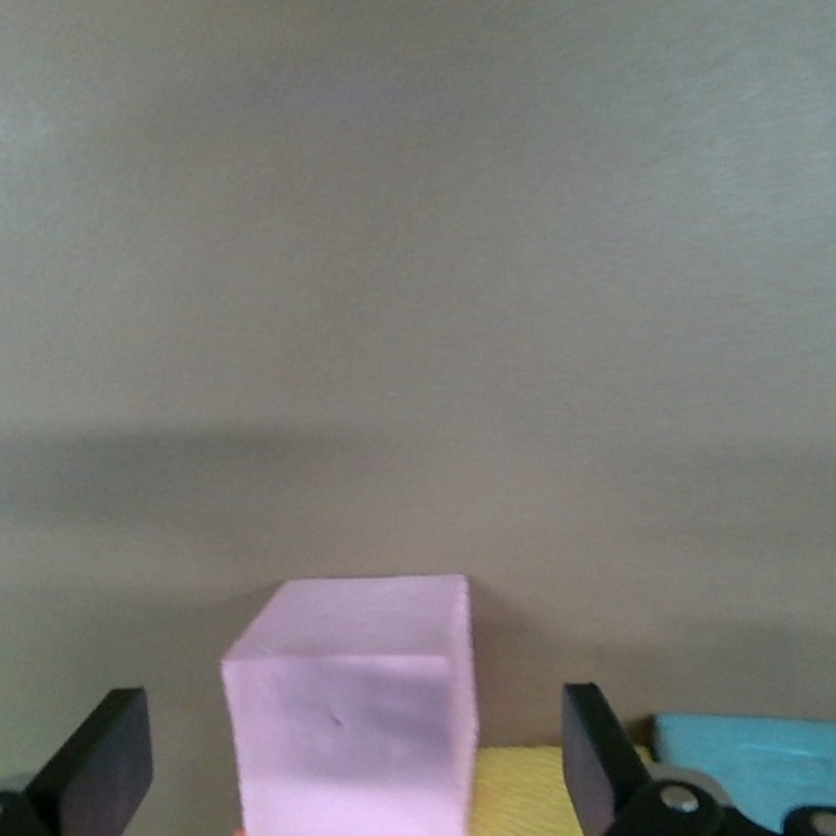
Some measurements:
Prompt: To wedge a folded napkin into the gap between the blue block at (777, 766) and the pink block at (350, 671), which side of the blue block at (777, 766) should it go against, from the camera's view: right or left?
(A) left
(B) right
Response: (A)

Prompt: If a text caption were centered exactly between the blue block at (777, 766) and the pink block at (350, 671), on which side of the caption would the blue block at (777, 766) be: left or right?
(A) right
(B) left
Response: (A)

